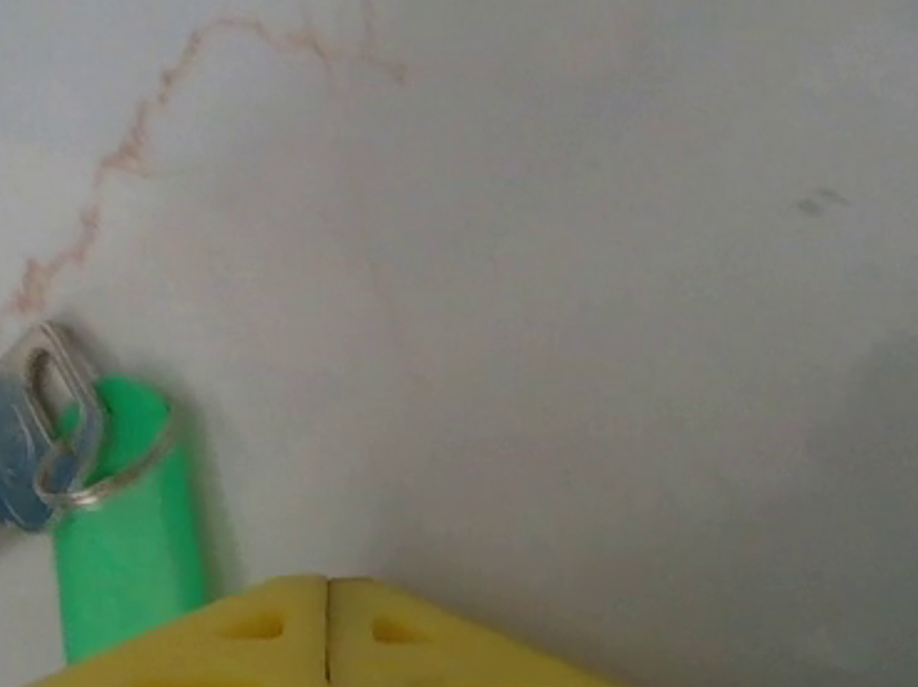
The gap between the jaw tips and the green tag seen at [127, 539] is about 27 mm.
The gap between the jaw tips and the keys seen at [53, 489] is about 39 mm.
